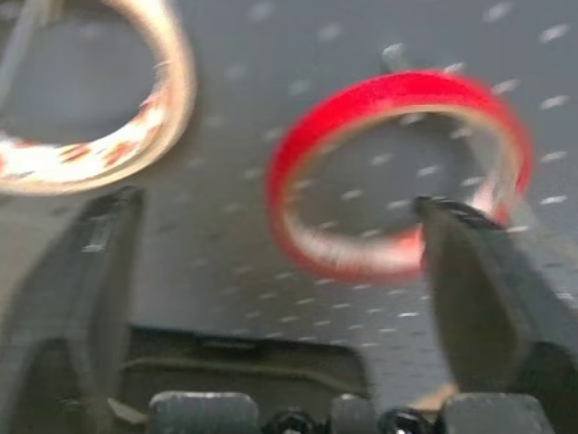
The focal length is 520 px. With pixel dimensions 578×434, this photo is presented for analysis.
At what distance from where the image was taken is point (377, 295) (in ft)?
1.046

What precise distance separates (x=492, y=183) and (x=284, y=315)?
0.147m

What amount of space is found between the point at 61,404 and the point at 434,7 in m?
0.157

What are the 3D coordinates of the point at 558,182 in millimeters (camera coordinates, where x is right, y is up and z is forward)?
(124, 16, 253)

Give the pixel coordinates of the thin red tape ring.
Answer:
[394,174]

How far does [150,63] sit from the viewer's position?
6.71 inches

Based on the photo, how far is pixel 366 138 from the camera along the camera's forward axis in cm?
21.4

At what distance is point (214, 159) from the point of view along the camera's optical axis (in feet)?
0.699

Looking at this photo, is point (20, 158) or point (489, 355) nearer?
point (489, 355)

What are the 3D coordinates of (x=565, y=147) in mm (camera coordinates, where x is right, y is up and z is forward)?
(119, 30, 234)

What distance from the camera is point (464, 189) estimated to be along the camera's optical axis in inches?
9.79

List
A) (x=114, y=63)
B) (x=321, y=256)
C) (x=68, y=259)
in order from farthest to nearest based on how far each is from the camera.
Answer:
(x=321, y=256) > (x=114, y=63) > (x=68, y=259)

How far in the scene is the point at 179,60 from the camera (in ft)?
0.501

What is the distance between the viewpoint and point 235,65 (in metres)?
0.178

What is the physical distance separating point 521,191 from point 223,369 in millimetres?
197

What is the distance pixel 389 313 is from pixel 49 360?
0.936ft

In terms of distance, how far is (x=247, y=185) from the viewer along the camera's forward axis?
0.228m

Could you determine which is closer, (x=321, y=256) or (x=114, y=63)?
(x=114, y=63)
